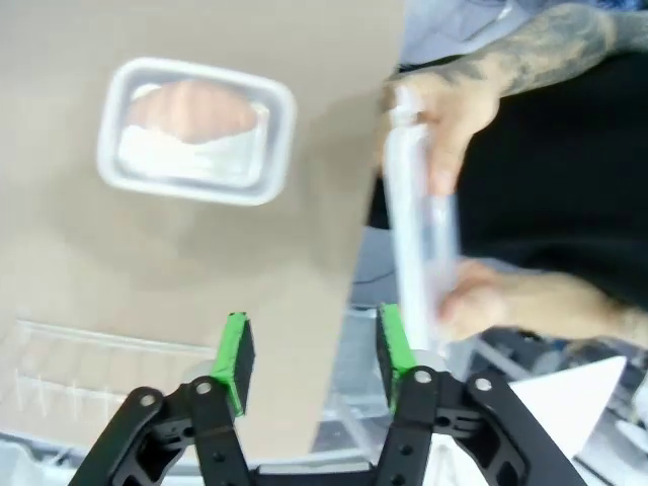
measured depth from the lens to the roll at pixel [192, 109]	31.9 centimetres
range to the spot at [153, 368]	42.5 centimetres
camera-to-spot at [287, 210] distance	43.7 centimetres
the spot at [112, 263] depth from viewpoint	38.2 centimetres
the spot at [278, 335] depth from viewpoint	46.9 centimetres
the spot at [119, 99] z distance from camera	34.3 centimetres
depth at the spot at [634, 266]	30.5 centimetres
